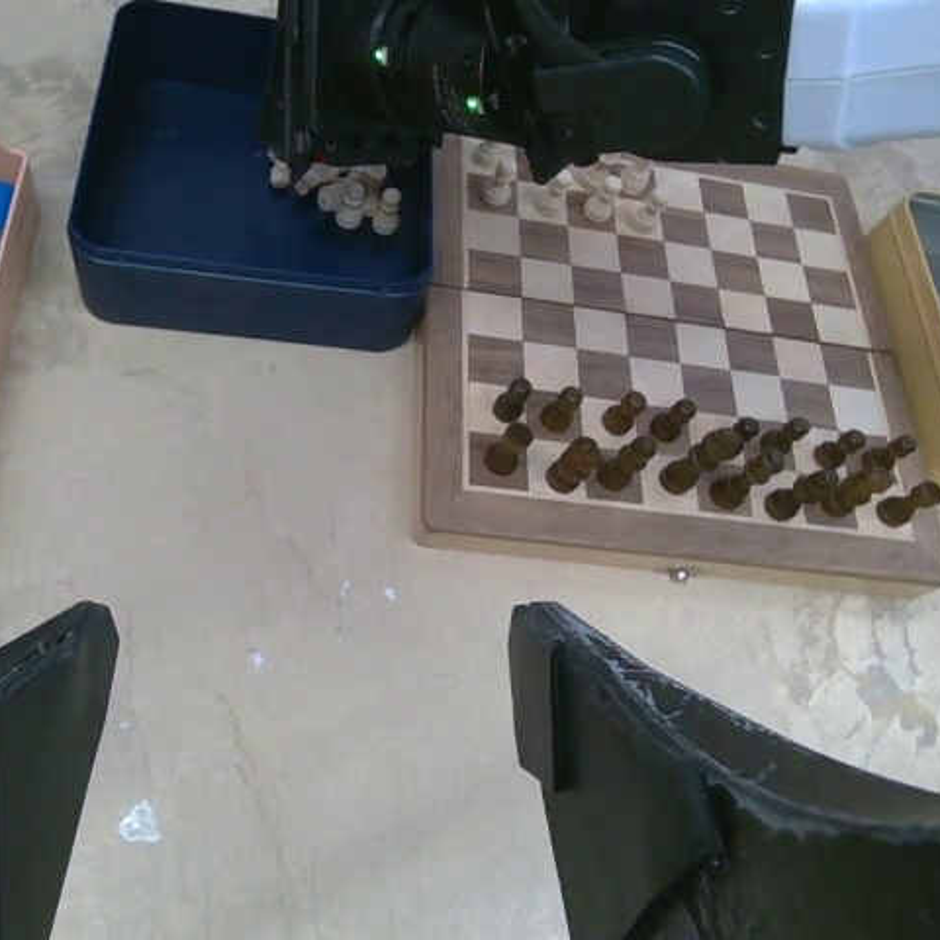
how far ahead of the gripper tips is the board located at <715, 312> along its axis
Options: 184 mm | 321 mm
321 mm
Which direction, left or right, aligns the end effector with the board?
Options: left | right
right
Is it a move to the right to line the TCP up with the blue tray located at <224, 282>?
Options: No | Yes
No
